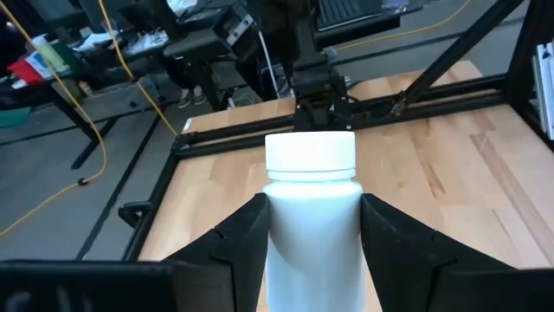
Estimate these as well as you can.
Move the end effector until it points at the cap at (309, 152) — how far in each direction, sideways and vertical in millimeters? A rough figure will do. Answer in a sentence. Lining the jaws up with the cap at (309, 152) requires a translation of 1 mm right and 23 mm up.
Work out how far the cap at (309, 152) is from the camera's viewpoint. I need it in millimeters. A rough figure will do. Answer in a sentence. As far as I can tell, the cap at (309, 152) is 101 mm from the camera.
